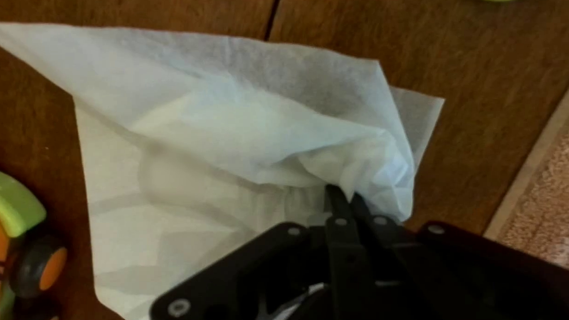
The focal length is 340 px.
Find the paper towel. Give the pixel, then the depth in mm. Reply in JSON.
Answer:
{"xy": [243, 118], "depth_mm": 150}

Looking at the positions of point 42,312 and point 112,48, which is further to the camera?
point 42,312

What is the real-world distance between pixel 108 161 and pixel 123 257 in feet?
0.168

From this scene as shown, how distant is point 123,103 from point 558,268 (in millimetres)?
169

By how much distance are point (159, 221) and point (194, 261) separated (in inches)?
1.07

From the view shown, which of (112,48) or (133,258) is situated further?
(133,258)

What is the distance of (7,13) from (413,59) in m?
0.176

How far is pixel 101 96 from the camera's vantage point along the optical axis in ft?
0.487

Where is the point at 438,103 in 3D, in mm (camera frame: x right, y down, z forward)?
(72, -26, 160)

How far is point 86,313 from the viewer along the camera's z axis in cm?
18.8

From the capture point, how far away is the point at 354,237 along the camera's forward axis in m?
0.114

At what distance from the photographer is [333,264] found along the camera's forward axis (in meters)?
0.095

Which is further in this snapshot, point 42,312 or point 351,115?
point 42,312

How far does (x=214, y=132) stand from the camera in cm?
15.1

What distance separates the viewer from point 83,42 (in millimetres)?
141

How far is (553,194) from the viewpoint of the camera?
170 mm

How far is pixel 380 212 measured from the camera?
0.150 meters

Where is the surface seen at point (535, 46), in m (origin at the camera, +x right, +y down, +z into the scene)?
(0.114, -0.051, 0.155)
